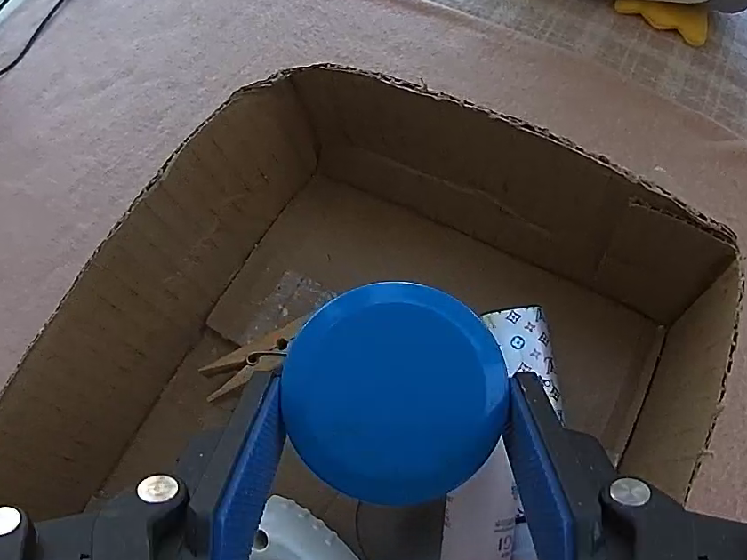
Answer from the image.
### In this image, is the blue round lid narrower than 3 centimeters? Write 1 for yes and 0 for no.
0

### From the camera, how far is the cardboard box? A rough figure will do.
22 centimeters

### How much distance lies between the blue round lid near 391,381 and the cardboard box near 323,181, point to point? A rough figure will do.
13 centimeters

